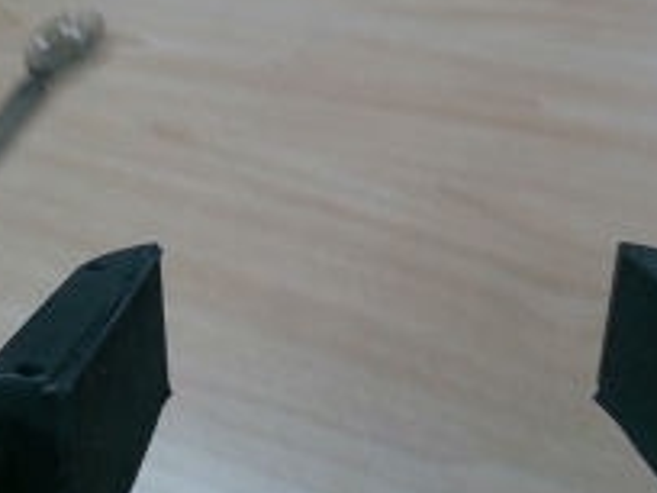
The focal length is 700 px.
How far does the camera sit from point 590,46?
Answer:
29.7cm.
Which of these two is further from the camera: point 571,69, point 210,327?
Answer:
Point 571,69.
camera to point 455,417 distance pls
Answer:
19.1cm.
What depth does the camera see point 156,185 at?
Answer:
25.5cm.
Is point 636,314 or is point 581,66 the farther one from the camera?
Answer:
Point 581,66.
